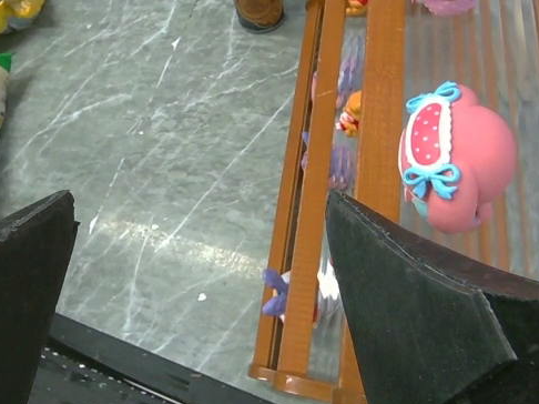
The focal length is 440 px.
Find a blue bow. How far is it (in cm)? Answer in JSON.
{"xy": [417, 179], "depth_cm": 15.4}
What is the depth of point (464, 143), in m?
0.15
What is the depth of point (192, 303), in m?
0.49
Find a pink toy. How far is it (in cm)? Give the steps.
Pixel: (456, 148)
Edges: (409, 116), (494, 198)
Apparent size = √((494 - 409)² + (198 - 116)²) = 118 px
Actual size ≈ 4.1 cm
Distance = focal length · actual size / apparent size = 440 · 4.1 / 118 = 15.3 cm
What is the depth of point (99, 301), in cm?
51.8
